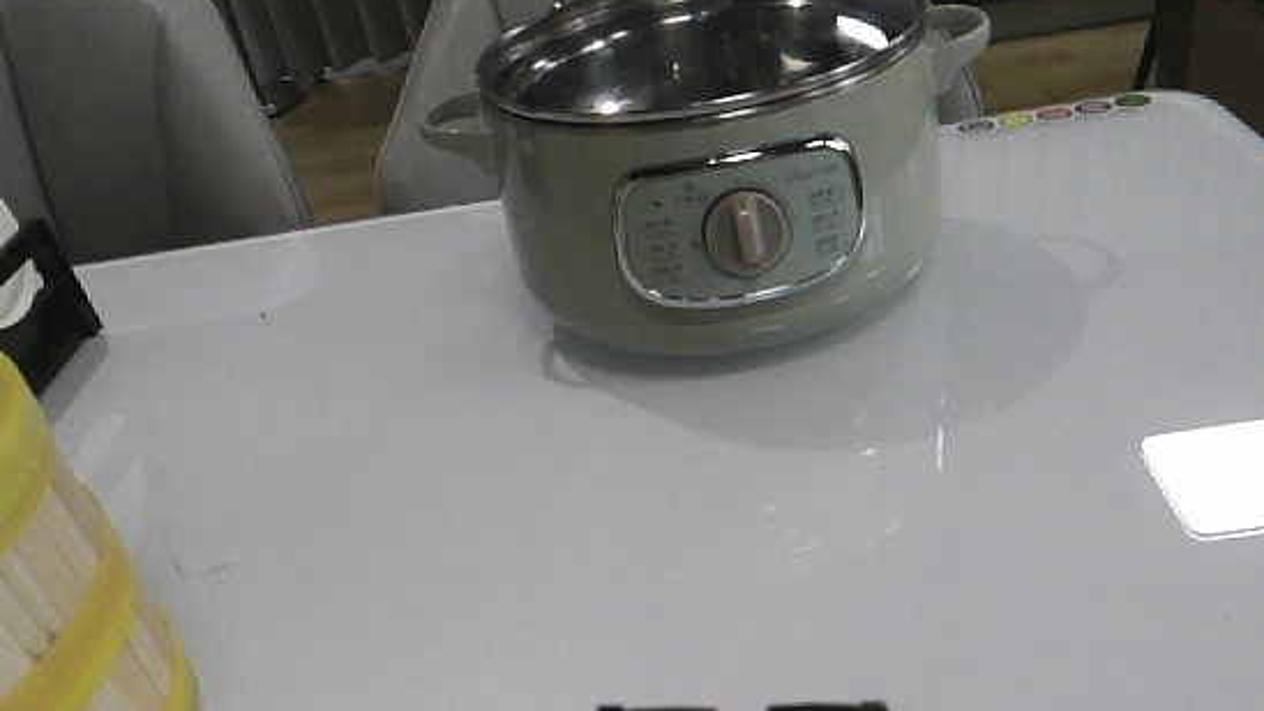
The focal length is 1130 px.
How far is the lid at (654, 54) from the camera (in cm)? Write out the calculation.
Physical size ≈ 23.1 cm
Edges: (481, 88), (923, 3)
Apparent size = √((923 − 481)² + (88 − 3)²) = 450 px
Distance = focal length × physical size ÷ apparent size = 1130 × 23.1 ÷ 450 = 58.0 cm
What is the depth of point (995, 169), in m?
0.762
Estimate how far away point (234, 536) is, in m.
0.545
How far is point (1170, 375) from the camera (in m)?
0.545
